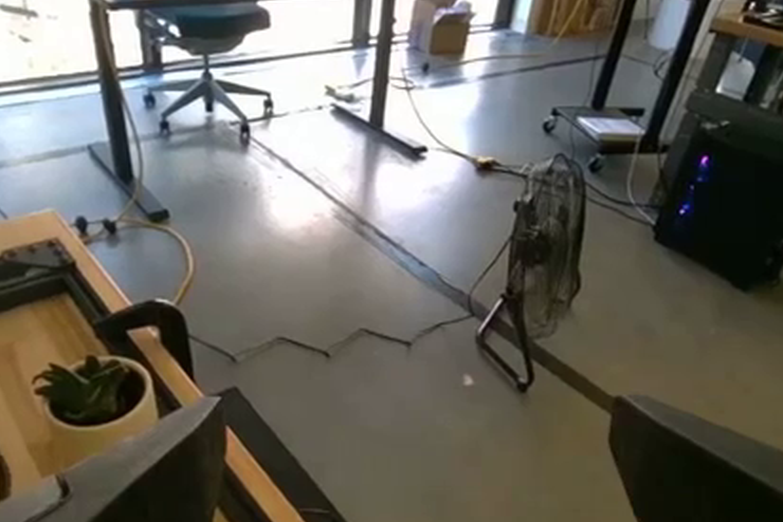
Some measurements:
In this picture, the white pot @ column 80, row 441 is left of the gripper or right?
Answer:
The white pot is positioned to the gripper's left.
In this picture, the small potted plant is left of the gripper or right?
Answer:
The small potted plant is positioned to the gripper's left.
which way in the cam pic up or down so the jaws face the white pot
Answer:
To point straight at the white pot, the robot's hand shifts in its camera picture down.
